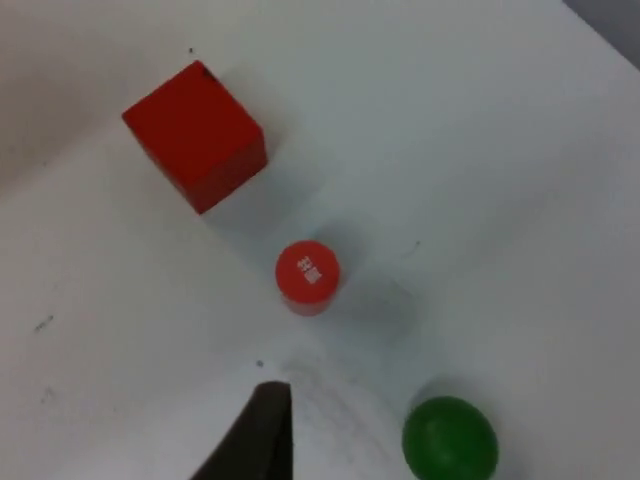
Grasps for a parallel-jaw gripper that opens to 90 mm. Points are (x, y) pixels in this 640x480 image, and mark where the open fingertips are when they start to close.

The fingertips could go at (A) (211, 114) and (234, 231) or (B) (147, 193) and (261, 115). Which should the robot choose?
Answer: B

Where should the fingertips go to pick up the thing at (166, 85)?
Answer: [[147, 189], [252, 108]]

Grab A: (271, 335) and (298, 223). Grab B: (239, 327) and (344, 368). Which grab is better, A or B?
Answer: A

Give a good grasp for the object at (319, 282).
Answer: [[253, 276], [356, 289]]

